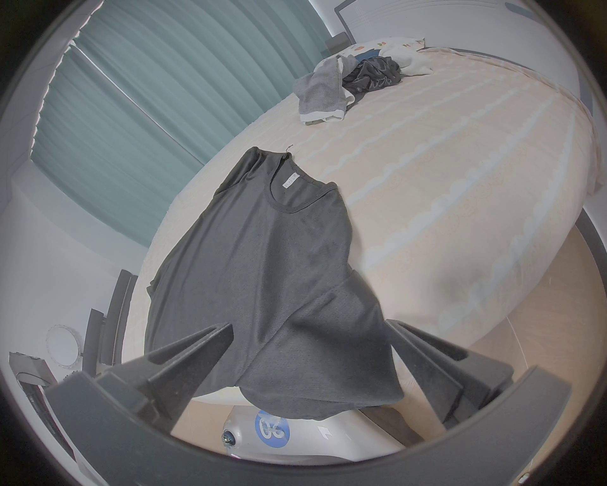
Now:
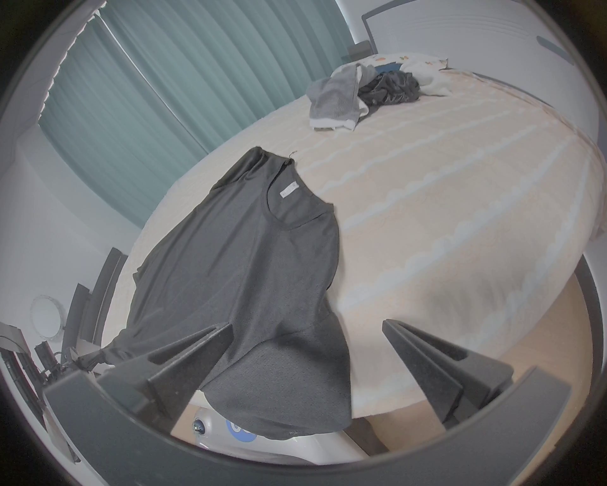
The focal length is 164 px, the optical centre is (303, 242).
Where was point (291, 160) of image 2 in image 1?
[288, 154]
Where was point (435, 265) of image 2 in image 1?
[438, 221]
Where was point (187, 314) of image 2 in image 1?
[207, 312]
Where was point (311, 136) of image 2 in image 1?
[303, 130]
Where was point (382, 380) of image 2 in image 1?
hidden
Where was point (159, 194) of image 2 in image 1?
[161, 211]
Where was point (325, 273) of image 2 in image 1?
[337, 244]
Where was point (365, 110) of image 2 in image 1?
[352, 98]
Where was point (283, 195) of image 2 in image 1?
[285, 186]
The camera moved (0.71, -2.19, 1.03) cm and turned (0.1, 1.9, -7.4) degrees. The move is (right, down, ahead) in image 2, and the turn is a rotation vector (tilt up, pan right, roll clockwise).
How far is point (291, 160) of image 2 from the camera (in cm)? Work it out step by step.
Match in image 1: (288, 154)
Lens distortion: too large to triangulate
Estimated depth ≈ 30.6 cm
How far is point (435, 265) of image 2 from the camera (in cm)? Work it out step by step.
Match in image 1: (438, 221)
Lens distortion: too large to triangulate
Estimated depth ≈ 11.1 cm
